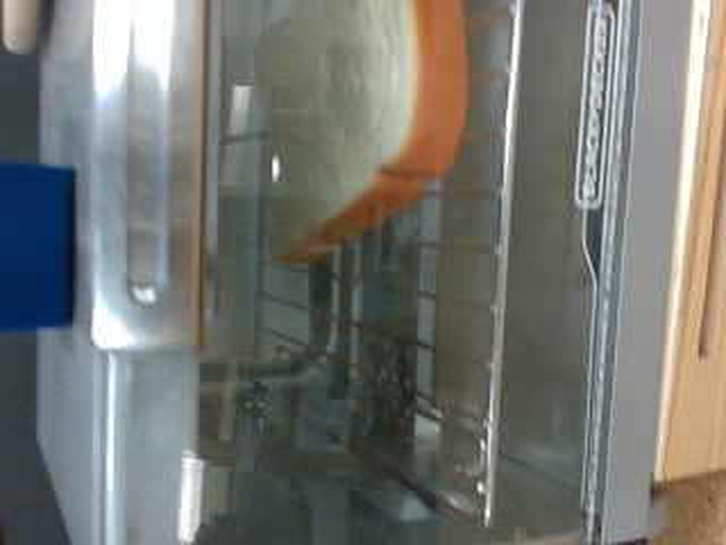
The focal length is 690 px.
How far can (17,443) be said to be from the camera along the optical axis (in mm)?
577

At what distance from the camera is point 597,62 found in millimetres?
234

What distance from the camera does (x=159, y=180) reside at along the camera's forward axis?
134 millimetres

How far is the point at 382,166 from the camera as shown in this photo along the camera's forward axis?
0.780ft

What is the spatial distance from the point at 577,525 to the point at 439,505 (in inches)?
1.88

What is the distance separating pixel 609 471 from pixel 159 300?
17.4 centimetres

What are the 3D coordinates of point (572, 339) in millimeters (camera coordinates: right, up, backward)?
(69, -24, -243)

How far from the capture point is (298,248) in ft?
1.000

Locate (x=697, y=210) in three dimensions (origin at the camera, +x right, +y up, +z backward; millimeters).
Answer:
(113, 21, -244)

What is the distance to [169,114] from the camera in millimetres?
133

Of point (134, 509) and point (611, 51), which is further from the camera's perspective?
point (611, 51)

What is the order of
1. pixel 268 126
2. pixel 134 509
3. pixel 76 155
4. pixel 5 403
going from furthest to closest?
pixel 5 403, pixel 268 126, pixel 76 155, pixel 134 509

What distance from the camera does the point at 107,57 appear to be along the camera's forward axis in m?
0.128

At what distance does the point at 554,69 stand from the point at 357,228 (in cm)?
9.7

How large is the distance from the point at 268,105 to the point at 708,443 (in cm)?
23.5

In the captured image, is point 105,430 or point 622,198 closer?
point 105,430

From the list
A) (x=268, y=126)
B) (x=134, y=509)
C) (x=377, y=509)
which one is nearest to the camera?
(x=134, y=509)

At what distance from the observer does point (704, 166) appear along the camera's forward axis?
24.2cm

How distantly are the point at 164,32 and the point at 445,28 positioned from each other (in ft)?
0.371

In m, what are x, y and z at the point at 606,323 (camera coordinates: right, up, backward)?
(0.080, -0.018, -0.241)

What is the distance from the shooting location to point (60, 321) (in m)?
0.219

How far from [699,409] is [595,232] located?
8.2 centimetres
